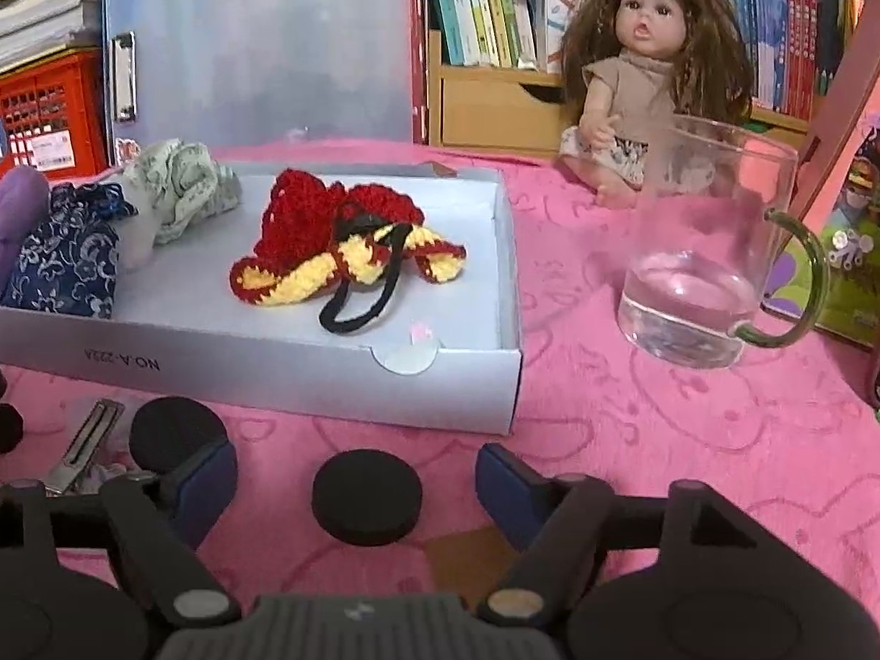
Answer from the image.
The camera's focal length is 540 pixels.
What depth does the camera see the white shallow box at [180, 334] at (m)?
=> 0.183
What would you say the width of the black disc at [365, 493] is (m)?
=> 0.032
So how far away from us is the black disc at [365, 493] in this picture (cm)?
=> 15.3
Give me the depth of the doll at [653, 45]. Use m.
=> 0.370
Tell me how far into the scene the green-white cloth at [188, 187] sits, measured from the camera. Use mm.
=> 330
